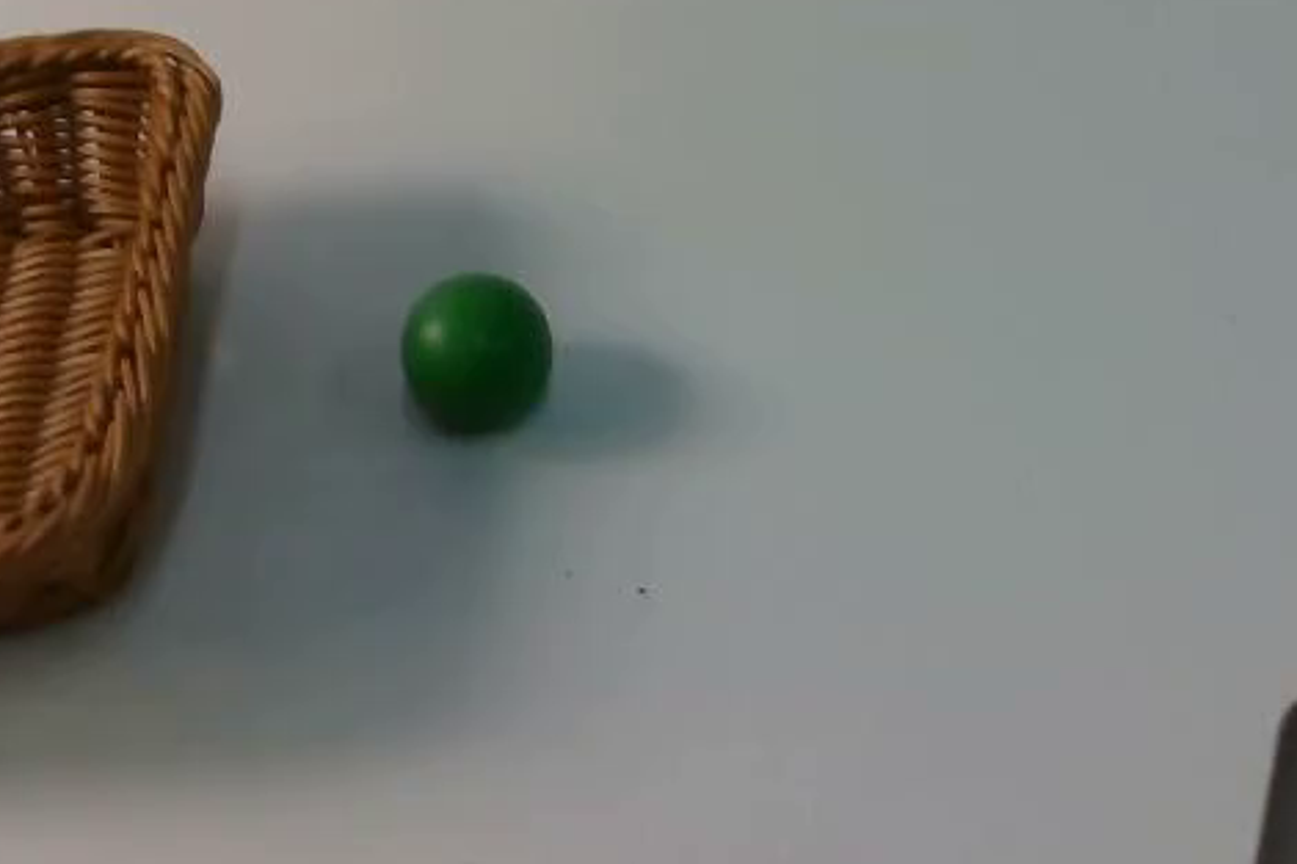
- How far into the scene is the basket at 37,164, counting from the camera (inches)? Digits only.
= 21.0
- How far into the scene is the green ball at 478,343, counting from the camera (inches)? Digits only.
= 18.5
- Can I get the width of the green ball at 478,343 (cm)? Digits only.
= 4.2
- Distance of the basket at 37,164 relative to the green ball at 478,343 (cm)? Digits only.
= 17.1
